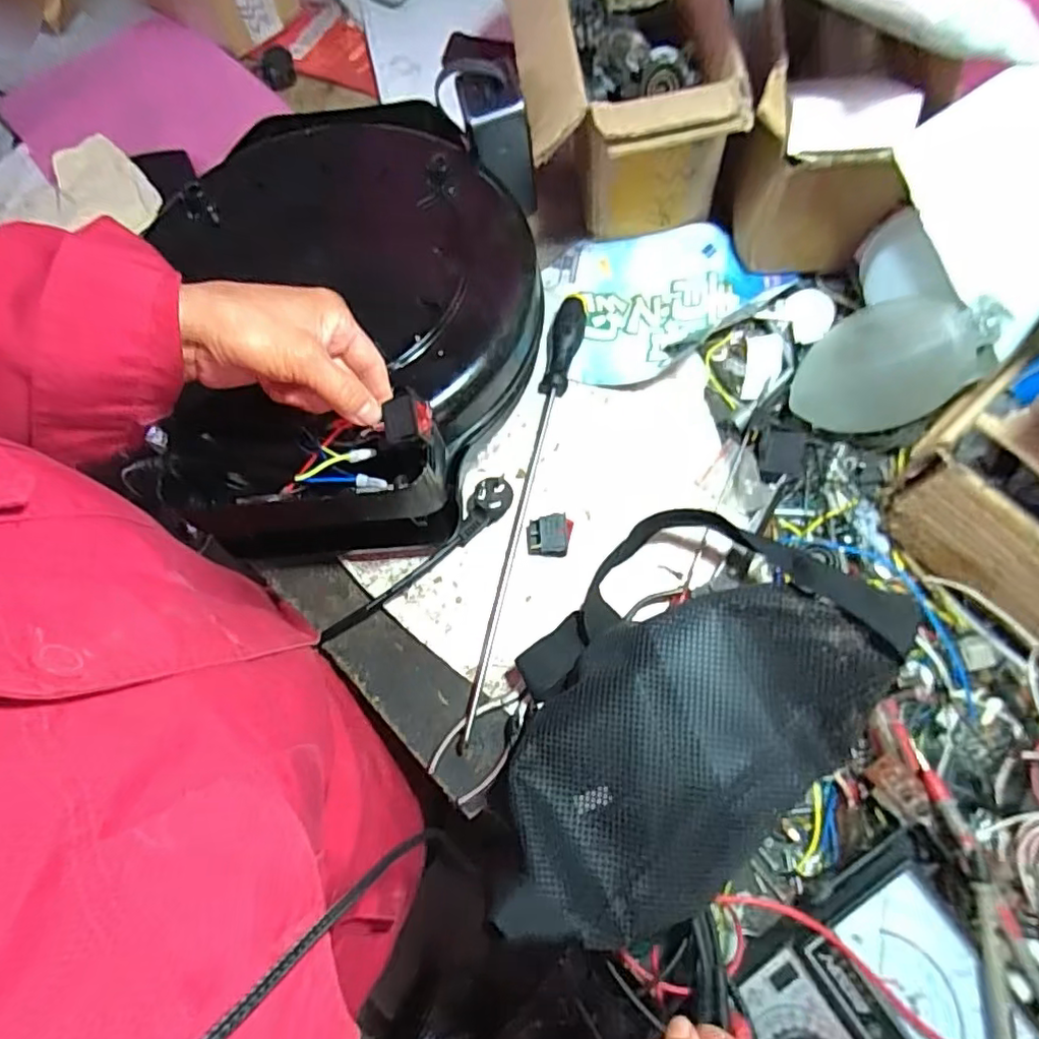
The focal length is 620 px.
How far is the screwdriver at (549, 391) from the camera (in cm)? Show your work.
Edges: (581, 299), (455, 748)
Actual span across the view ≈ 38.3 cm
Span in the image = √((581 − 455)² + (748 − 299)²) = 466 px
Distance = focal length × actual span ÷ span in the image = 620 × 38.3 ÷ 466 = 51.0 cm
